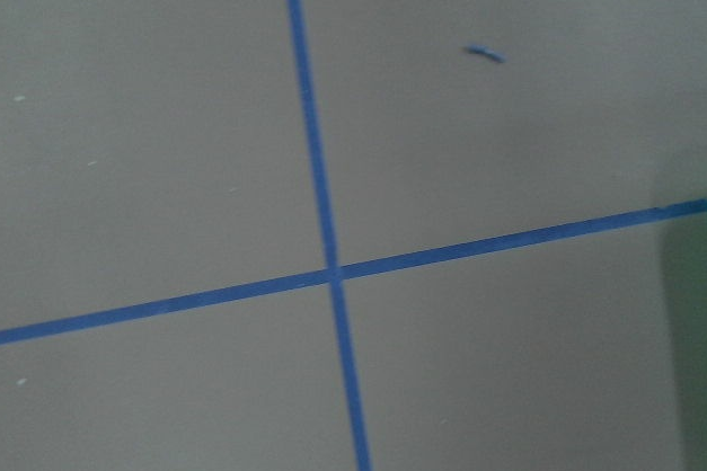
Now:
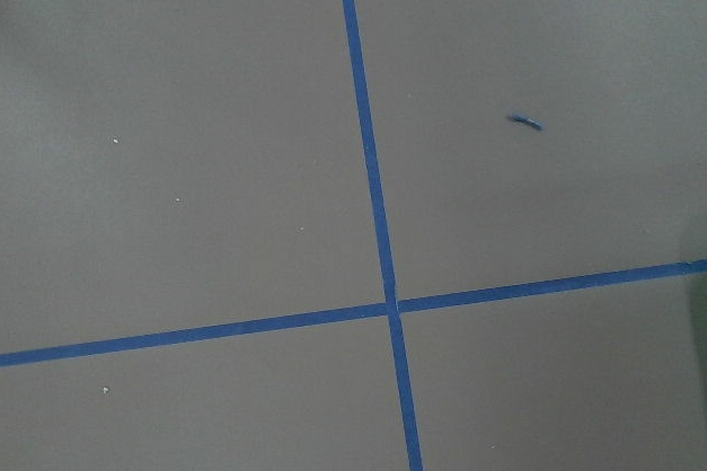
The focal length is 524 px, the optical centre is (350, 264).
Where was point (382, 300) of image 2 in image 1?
[322, 266]
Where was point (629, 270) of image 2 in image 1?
[596, 220]
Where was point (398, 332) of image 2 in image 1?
[341, 302]
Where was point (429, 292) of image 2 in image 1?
[373, 255]
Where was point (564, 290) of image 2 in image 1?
[524, 245]
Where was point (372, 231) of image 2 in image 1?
[307, 189]
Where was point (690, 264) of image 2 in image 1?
[664, 209]
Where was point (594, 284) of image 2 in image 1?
[557, 237]
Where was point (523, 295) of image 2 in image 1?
[479, 253]
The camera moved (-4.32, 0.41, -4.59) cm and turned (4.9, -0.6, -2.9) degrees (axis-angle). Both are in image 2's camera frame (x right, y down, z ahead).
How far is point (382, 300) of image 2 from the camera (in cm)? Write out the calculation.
Match in image 1: (322, 266)
Lens distortion: small
With the camera's turn undone = (322, 266) rotated by (-4.9, 0.6, 2.9) degrees = (326, 310)
Parallax in x = 326 - 382 = -56 px
Pixels from centre = 326 - 350 = -24 px
Depth = (focal length * move right - pixels from centre * move ahead) / parallax = (524 * (-4.32) - (-24) * (-4.59)) / (-56) = (-2263.68 - 110.16) / (-56) = -2373.84 / (-56) = 42.4 cm
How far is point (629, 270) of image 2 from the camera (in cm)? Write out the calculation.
Match in image 1: (596, 220)
Lens distortion: small
With the camera's turn undone = (596, 220) rotated by (-4.9, 0.6, 2.9) degrees = (603, 277)
Parallax in x = 603 - 629 = -26 px
Pixels from centre = 603 - 350 = 253 px
Depth = (focal length * move right - pixels from centre * move ahead) / parallax = (524 * (-4.32) - 253 * (-4.59)) / (-26) = (-2263.68 - (-1161.27)) / (-26) = -1102.41 / (-26) = 42.4 cm
